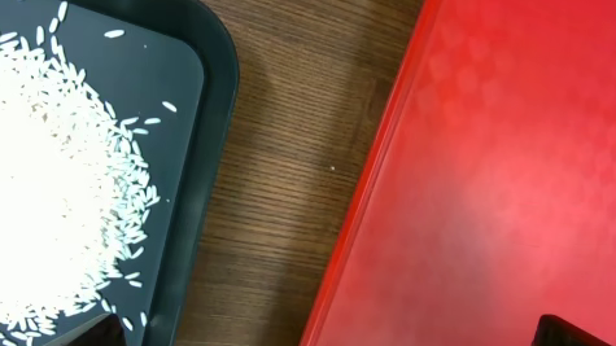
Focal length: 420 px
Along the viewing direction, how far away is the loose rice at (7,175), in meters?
0.17
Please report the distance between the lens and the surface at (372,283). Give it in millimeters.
223
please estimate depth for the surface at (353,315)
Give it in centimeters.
22
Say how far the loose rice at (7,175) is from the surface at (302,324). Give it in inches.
6
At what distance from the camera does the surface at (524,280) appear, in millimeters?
252
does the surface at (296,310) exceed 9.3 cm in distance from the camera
Yes
